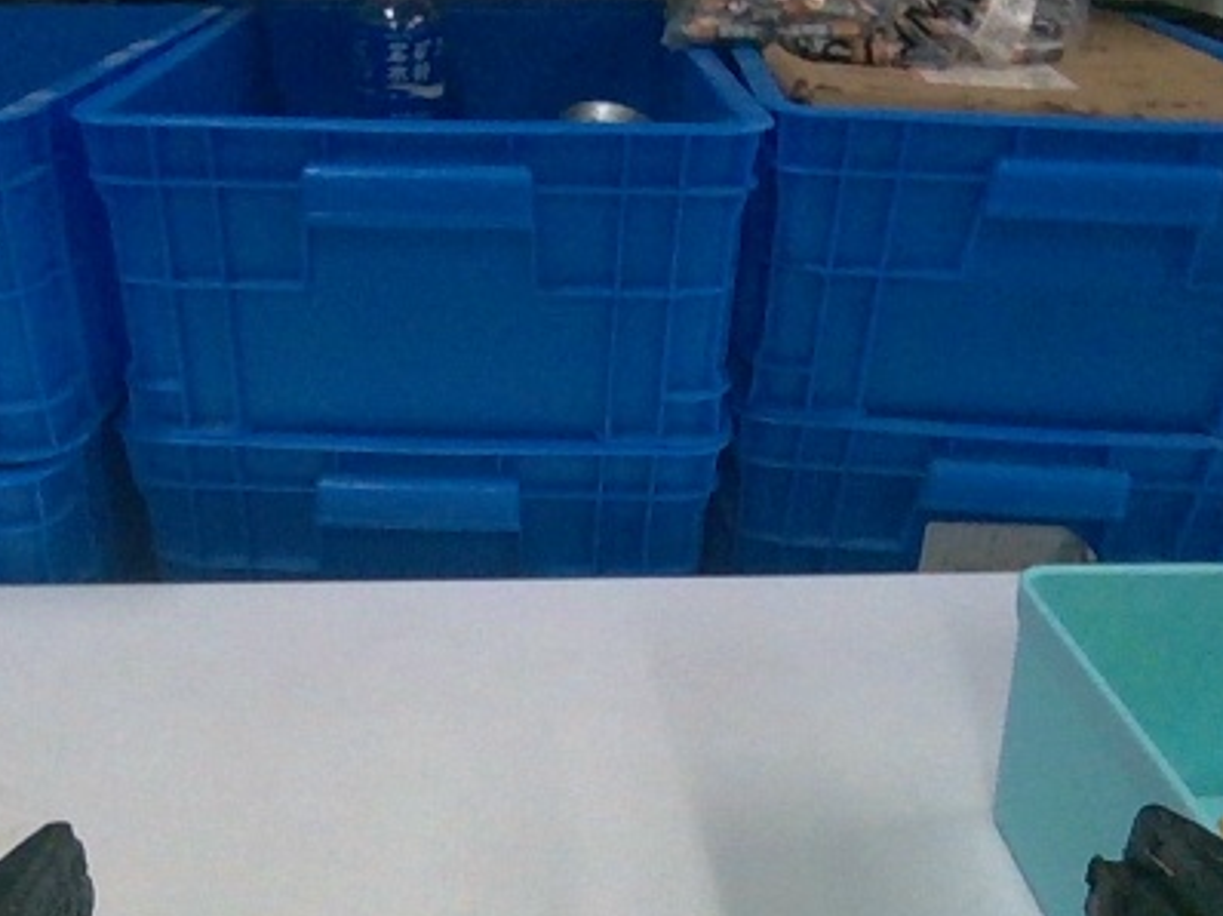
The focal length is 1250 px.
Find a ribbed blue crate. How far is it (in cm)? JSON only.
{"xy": [508, 268], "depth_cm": 57.9}
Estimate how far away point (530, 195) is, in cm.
54.7
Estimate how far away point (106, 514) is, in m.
0.644
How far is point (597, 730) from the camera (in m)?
0.512
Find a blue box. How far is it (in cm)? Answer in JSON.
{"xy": [1107, 275], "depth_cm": 61.1}
